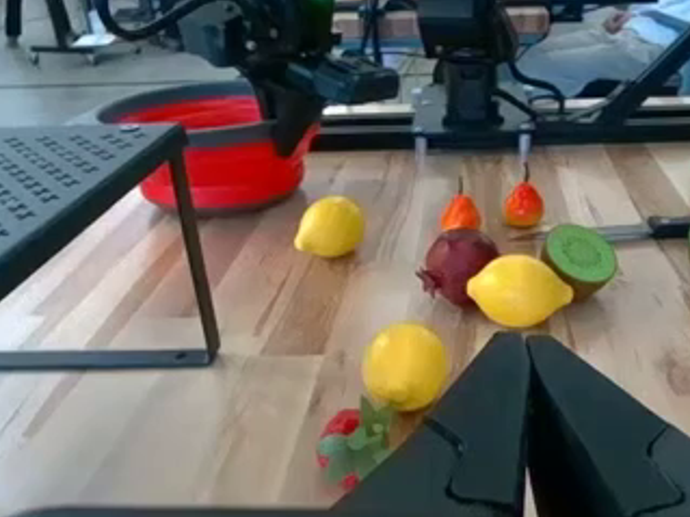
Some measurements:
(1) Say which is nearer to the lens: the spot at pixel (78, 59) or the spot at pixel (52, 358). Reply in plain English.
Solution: The spot at pixel (52, 358), by the look of it.
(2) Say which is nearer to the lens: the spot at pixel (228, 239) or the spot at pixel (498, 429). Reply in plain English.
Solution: The spot at pixel (498, 429), by the look of it.
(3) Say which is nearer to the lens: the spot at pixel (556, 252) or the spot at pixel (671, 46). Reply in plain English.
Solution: The spot at pixel (556, 252), by the look of it.
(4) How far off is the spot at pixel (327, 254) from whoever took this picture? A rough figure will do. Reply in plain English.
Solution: Roughly 20 in.
